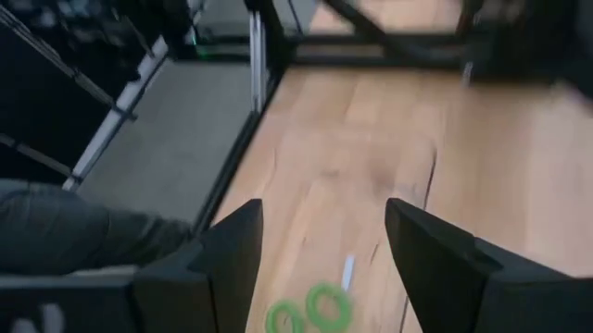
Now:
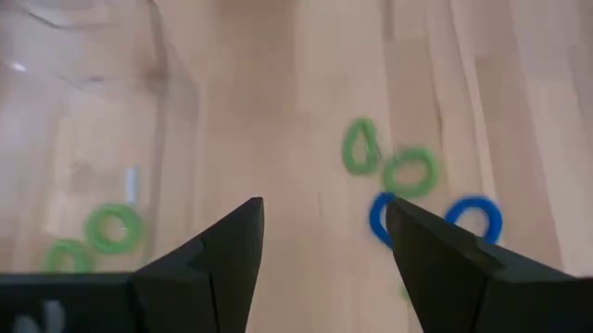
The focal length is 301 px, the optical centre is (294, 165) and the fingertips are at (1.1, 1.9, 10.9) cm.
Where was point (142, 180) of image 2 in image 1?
[358, 271]
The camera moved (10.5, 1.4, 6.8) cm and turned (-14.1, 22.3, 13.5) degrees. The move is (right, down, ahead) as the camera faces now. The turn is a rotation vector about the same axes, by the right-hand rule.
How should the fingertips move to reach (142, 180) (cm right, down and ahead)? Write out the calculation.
In image 1: (358, 271)
Lens distortion: small
Without the rotation = (358, 271) rotated by (14.1, -22.3, -13.5) degrees = (253, 189)
Shift in x = 253 - 142 = 111 px
Pixels from centre = 253 - 294 = -41 px
Depth = (focal length · move right - pixels from centre · move ahead) / shift = (301 · 10.5 - (-41) · 6.8) / 111 = (3160.5 - (-278.8)) / 111 = 3439.3 / 111 = 31.0 cm
Right of the camera ≈ -15.8 cm
Down from the camera ≈ 1.6 cm
Offset = (right, down, depth) - fingertips = (-15.8, 1.6, 31.0) - (1.1, 1.9, 10.9) = (-16.9, -0.3, 20.1) cm
Between the fingers? no
